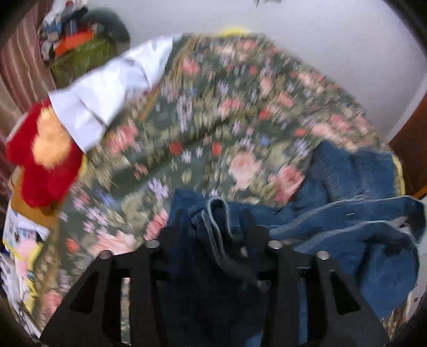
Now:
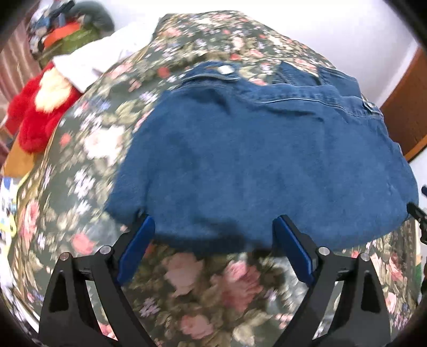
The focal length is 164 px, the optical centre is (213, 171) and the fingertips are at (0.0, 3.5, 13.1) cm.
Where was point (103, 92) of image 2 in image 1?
[104, 179]
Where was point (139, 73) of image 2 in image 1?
[145, 153]
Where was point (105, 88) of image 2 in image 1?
[104, 172]
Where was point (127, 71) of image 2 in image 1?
[131, 143]
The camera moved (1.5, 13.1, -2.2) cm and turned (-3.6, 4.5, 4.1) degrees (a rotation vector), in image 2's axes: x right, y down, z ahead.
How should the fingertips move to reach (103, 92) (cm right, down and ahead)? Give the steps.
Same point in image 1: (104, 179)
Lens distortion: too large to triangulate
Depth ~ 18.5 cm
Right of the camera ~ -16.5 cm
Down from the camera ~ -12.0 cm
Offset = (right, down, depth) - fingertips = (-16.5, -12.0, 18.5) - (0.0, 3.5, 13.1) = (-16.5, -15.5, 5.4) cm
Between the fingers? no
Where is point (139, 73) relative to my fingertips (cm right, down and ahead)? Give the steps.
Same point in image 1: (145, 153)
Lens distortion: too large to triangulate
Depth ~ 21.1 cm
Right of the camera ~ -12.0 cm
Down from the camera ~ -15.9 cm
Offset = (right, down, depth) - fingertips = (-12.0, -15.9, 21.1) - (0.0, 3.5, 13.1) = (-12.0, -19.4, 8.0) cm
Between the fingers? no
